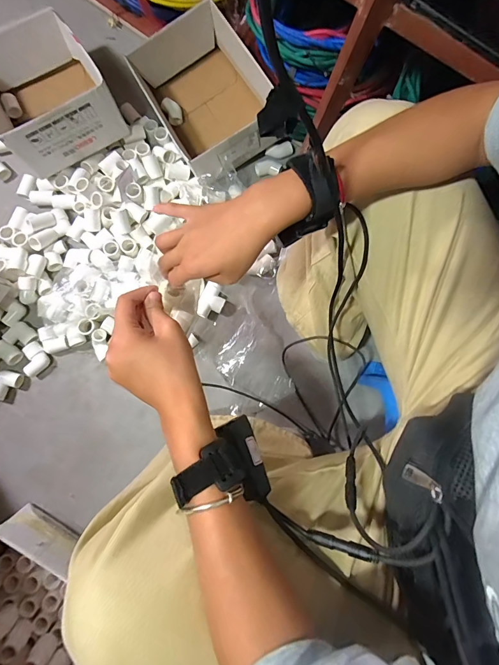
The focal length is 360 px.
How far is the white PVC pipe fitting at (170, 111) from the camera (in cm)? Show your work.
Edges: (164, 97), (181, 125)
Actual size ≈ 7.4 cm
Size in the image = √((181 - 164)² + (125 - 97)²) = 33 px
Depth = focal length × actual size / size in the image = 360 × 7.4 / 33 = 80.7 cm
